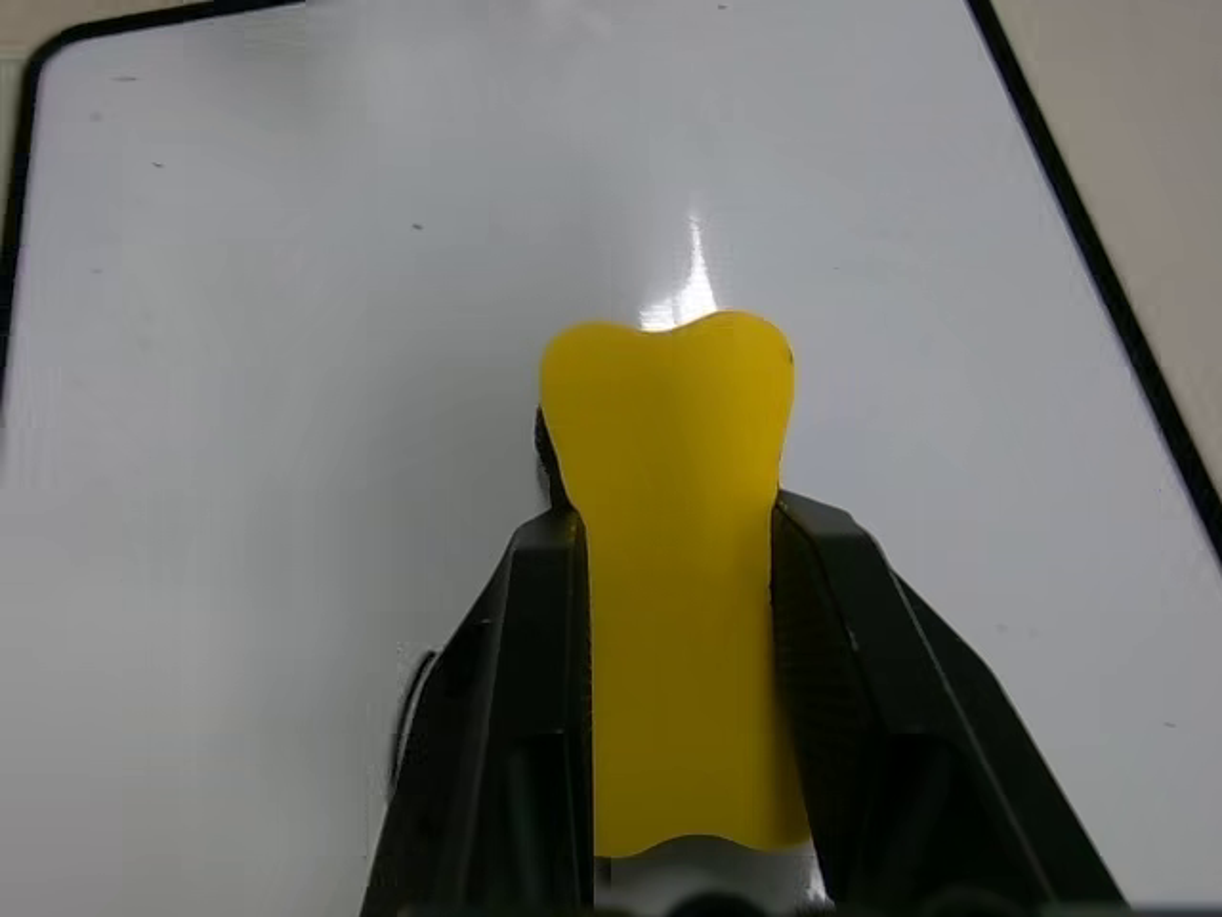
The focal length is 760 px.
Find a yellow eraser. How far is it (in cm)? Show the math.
Location: (673, 575)
Edge pixels: (664, 330), (689, 836)
Size in pixels = √((689 − 664)² + (836 − 330)²) = 507 px
Physical size ≈ 6.1 cm
Distance = focal length × physical size / size in pixels = 760 × 6.1 / 507 = 9.1 cm
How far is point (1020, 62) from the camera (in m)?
0.140
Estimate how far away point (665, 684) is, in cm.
8.7
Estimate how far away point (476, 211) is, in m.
0.134
